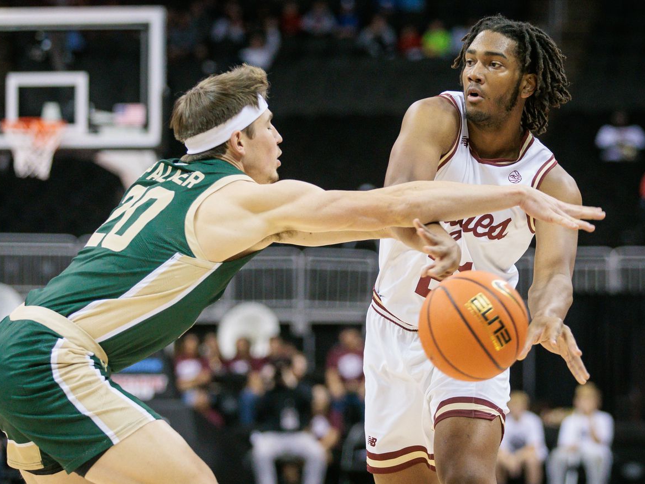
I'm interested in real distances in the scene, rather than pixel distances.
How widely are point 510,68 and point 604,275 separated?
34.6ft

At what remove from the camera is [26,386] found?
363cm

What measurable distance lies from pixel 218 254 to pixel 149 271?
11.3 inches

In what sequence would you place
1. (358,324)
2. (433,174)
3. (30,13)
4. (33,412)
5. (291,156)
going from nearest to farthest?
(33,412) < (433,174) < (30,13) < (358,324) < (291,156)

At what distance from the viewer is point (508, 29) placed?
476cm

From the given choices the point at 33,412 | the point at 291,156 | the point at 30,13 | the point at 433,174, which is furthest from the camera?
the point at 291,156

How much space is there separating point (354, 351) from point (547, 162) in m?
8.83

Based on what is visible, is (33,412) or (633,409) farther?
(633,409)

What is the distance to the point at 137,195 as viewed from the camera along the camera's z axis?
13.1ft

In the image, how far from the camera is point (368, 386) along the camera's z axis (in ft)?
16.8

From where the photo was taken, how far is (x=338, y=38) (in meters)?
17.5

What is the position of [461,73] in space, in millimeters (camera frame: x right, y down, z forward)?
(752, -913, 5051)

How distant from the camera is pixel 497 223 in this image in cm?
476

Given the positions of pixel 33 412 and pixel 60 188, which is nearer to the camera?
pixel 33 412

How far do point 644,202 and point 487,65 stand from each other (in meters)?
12.5

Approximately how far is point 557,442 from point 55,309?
9692 mm

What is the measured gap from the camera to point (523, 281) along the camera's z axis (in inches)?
564

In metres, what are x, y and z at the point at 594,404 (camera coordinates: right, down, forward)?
(3.50, 2.09, 12.00)

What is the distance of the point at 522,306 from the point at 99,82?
911 centimetres

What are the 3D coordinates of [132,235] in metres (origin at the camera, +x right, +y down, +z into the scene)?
(-0.78, -0.03, 3.82)

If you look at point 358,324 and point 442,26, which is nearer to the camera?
point 358,324

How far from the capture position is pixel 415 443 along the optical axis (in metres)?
4.93

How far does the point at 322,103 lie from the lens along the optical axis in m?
16.9
